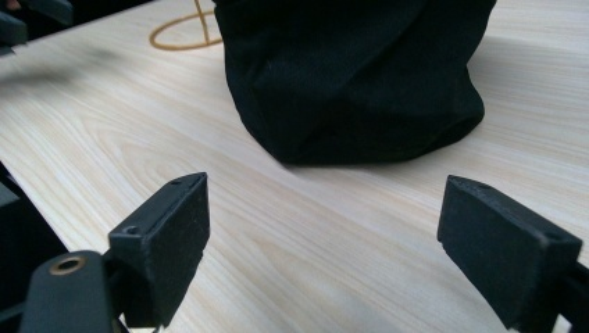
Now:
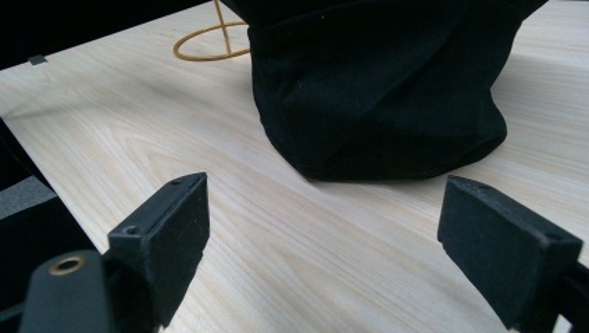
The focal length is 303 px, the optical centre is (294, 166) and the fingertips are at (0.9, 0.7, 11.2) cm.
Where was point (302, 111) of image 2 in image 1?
[273, 93]
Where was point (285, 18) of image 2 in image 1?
out of view
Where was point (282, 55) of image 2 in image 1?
[251, 34]
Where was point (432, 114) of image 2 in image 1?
[406, 92]
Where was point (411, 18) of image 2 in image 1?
out of view
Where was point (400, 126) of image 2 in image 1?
[374, 106]
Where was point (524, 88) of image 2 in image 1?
[502, 69]
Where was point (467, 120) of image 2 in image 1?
[442, 98]
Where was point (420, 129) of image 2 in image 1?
[394, 108]
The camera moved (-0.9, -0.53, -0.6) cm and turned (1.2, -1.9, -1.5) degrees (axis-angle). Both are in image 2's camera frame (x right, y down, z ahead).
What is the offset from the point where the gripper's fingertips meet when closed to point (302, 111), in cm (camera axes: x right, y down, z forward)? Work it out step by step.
Match in image 1: (273, 93)
Lens distortion: small
Without the rotation = (273, 93) rotated by (-1.2, 1.9, 1.5) degrees = (285, 99)
Parallax in x = 285 - 302 = -17 px
Pixels from centre = 285 - 294 = -9 px
Depth = (focal length * move right - pixels from centre * move ahead) / parallax = (303 * (-0.9) - (-9) * (-0.6)) / (-17) = (-272.7 - 5.4) / (-17) = -278.1 / (-17) = 16.4 cm
Right of the camera = (x - centre x) * depth / focal length = (302 - 294) * 16.4 / 303 = 0.4 cm
Down from the camera = (y - centre y) * depth / focal length = (111 - 166) * 16.4 / 303 = -3.0 cm
Offset = (right, down, depth) - fingertips = (0.4, -3.0, 16.4) - (0.9, 0.7, 11.2) = (-0.5, -3.7, 5.2) cm
Would the fingertips close on that exact spot? no
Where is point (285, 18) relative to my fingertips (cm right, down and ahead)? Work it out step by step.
Match in image 1: out of view, so can't triangulate
Depth by eye ~ 15.1 cm
Right of the camera = (x - centre x) * depth / focal length = (285 - 294) * 15.1 / 303 = -0.4 cm
Down from the camera = (y - centre y) * depth / focal length = (18 - 166) * 15.1 / 303 = -7.4 cm
Offset = (right, down, depth) - fingertips = (-0.4, -7.4, 15.1) - (0.9, 0.7, 11.2) = (-1.3, -8.1, 3.9) cm
Would the fingertips close on that exact spot? no
